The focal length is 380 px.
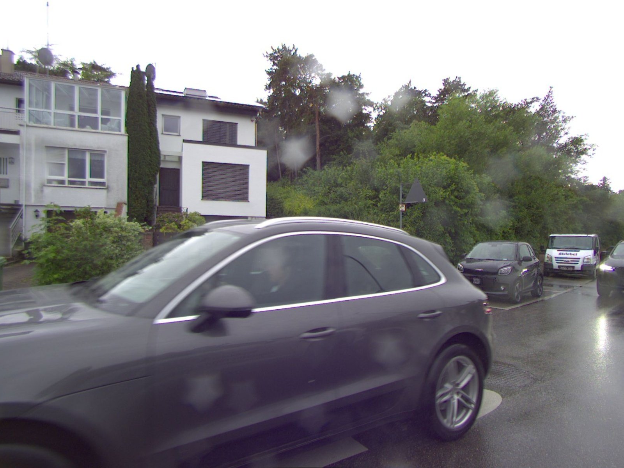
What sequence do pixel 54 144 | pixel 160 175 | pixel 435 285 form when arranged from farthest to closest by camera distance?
pixel 160 175, pixel 54 144, pixel 435 285

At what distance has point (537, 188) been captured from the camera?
21.6 meters

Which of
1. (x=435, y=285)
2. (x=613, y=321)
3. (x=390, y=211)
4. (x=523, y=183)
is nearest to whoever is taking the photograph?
(x=435, y=285)

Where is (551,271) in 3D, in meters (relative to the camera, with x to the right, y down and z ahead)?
(10.78, 1.63, 17.29)

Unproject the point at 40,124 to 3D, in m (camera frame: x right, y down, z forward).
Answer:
(-11.36, -4.40, 16.09)

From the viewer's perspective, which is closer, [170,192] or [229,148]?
[229,148]

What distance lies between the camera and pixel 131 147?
1741 centimetres

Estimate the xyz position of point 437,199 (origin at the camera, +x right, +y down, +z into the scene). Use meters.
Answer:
(4.74, -1.26, 14.48)

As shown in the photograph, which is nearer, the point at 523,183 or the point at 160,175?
the point at 160,175

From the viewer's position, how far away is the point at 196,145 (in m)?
18.3

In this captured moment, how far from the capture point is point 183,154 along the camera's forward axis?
18099 millimetres

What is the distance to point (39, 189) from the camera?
1611 centimetres

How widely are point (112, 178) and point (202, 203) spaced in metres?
3.99

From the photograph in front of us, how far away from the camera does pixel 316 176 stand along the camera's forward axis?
2600 centimetres

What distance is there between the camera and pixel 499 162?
2175 cm

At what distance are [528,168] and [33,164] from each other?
24.5 m

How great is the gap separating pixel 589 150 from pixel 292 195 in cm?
2421

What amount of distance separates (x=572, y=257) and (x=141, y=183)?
770 inches

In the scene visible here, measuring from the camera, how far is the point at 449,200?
13897mm

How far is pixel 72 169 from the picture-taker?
73.6 feet

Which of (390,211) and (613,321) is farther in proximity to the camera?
(390,211)

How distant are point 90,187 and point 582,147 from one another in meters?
34.1

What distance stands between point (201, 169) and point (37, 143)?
6.66m
